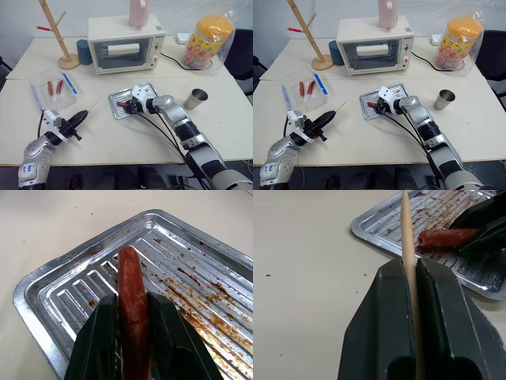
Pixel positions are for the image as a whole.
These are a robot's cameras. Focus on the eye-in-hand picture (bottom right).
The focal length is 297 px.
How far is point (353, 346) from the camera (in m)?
0.064
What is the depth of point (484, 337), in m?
0.064
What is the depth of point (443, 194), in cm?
36.9
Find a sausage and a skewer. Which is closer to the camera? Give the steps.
Sausage: pixel (446, 237), depth ≈ 24.9 cm
Skewer: pixel (408, 240), depth ≈ 11.3 cm
Compare the depths: 11.3 < 24.9
Closer: skewer
